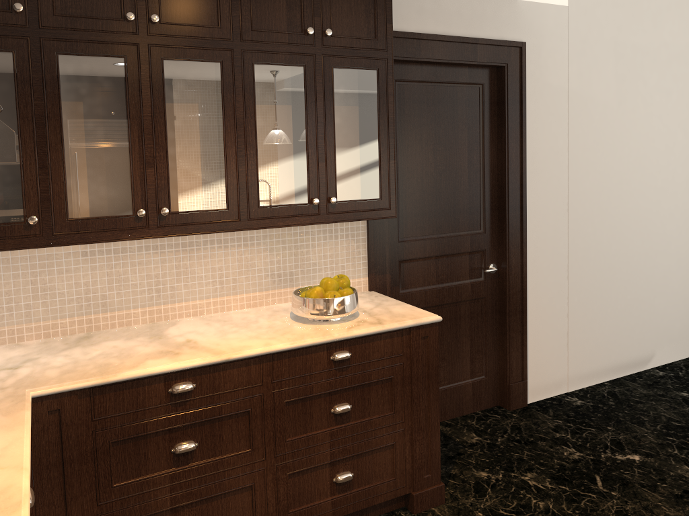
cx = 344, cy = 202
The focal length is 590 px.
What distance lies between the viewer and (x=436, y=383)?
2.77m

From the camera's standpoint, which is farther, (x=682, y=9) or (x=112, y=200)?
(x=682, y=9)

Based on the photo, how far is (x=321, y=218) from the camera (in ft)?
9.15

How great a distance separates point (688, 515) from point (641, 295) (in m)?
1.95

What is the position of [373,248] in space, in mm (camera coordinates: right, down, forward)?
(157, 258, 3257)

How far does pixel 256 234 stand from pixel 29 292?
3.37 ft

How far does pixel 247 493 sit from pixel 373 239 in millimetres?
1410

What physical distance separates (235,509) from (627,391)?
9.54ft

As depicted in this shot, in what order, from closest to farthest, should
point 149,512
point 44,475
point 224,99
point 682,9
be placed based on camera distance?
point 44,475
point 149,512
point 224,99
point 682,9

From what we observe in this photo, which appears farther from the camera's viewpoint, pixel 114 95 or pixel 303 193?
pixel 303 193

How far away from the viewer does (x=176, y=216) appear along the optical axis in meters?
2.48

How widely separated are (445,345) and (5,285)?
2.42m

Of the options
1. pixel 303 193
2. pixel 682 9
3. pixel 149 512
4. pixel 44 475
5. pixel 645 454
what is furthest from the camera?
pixel 682 9

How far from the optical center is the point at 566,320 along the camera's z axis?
158 inches

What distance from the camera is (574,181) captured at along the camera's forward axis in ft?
13.1

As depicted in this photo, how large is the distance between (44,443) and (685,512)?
2713 mm

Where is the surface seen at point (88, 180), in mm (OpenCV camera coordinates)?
(-1000, -84, 2319)

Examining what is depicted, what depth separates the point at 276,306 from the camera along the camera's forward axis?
9.84ft

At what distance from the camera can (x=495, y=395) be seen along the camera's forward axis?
387 cm

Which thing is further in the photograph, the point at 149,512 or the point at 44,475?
the point at 149,512

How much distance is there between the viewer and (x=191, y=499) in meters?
2.26

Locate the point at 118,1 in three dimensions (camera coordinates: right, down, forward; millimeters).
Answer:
(-889, -792, 2339)

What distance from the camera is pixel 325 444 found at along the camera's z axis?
8.27 feet
